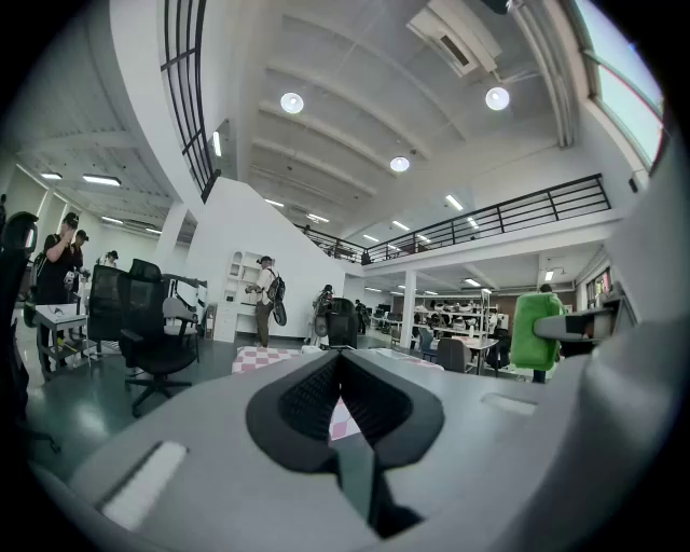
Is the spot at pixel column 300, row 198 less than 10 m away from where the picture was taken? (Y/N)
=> Y.
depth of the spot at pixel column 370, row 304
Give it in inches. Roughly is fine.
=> Around 335 in.
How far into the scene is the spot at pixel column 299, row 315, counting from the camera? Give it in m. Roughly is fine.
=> Around 3.91 m.
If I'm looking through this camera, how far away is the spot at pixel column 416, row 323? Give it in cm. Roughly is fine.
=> Around 481 cm.
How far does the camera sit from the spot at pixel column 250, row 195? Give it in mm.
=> Around 3547 mm.
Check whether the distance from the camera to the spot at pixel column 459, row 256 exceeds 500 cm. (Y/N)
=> N.
